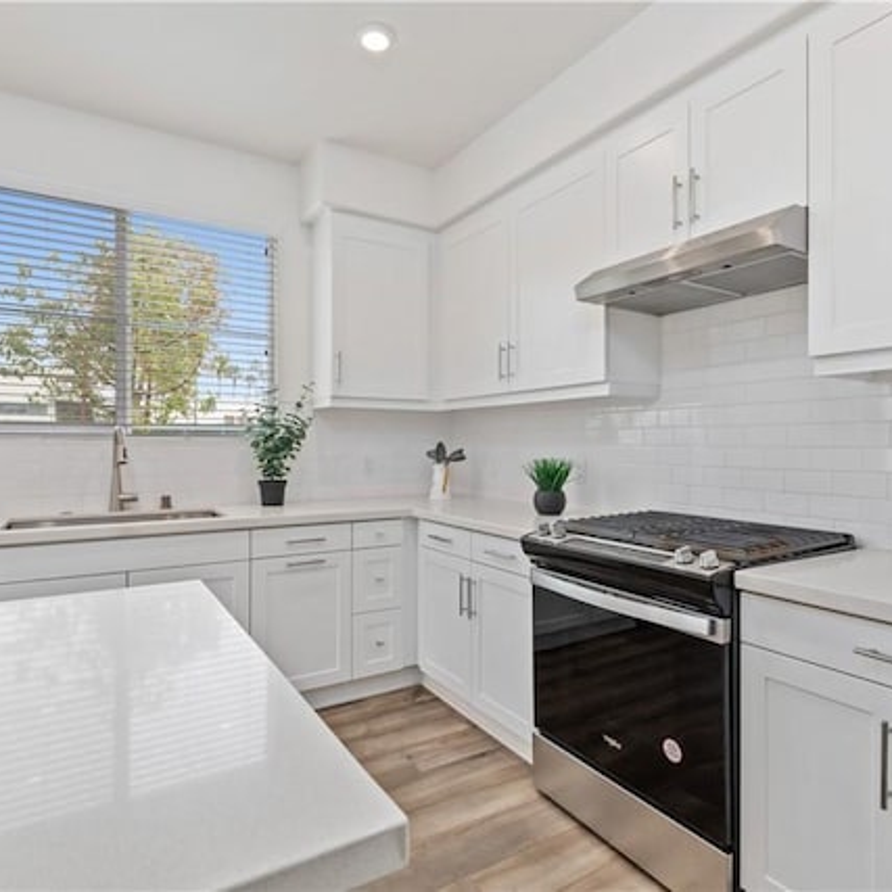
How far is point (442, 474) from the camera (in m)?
3.584
